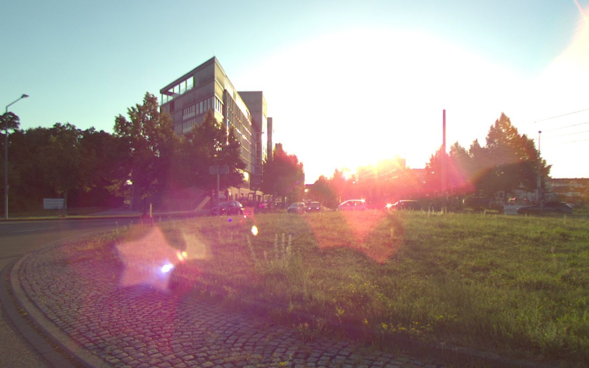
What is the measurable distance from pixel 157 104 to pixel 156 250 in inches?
1701

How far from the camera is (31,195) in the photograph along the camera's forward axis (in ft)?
210

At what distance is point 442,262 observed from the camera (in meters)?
7.79

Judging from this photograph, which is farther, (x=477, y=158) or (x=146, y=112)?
(x=477, y=158)

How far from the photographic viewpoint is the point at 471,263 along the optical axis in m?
7.61

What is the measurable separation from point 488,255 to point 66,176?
4190 cm

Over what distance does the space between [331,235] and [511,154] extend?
2456 inches

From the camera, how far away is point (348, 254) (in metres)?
9.22

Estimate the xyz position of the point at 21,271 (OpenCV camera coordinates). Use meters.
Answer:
(-5.37, 1.67, 8.40)

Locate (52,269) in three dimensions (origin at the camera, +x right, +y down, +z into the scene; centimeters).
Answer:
(-480, 164, 851)

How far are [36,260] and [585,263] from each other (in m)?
11.1

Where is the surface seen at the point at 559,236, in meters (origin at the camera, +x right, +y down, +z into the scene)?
(6.81, 1.31, 11.73)

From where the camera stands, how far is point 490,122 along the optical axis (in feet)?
237

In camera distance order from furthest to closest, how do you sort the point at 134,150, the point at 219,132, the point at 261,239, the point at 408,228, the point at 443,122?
the point at 219,132 → the point at 134,150 → the point at 443,122 → the point at 408,228 → the point at 261,239

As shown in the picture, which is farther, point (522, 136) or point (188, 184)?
point (522, 136)

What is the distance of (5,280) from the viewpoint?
7689mm

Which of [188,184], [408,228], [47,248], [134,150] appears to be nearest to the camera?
[47,248]

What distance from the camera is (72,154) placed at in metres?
41.8

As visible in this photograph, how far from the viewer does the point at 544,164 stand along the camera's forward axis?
68535 mm

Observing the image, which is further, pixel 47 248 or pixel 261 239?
pixel 47 248

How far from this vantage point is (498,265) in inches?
295

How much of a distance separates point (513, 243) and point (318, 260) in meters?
5.23

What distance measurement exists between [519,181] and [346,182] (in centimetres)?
2715
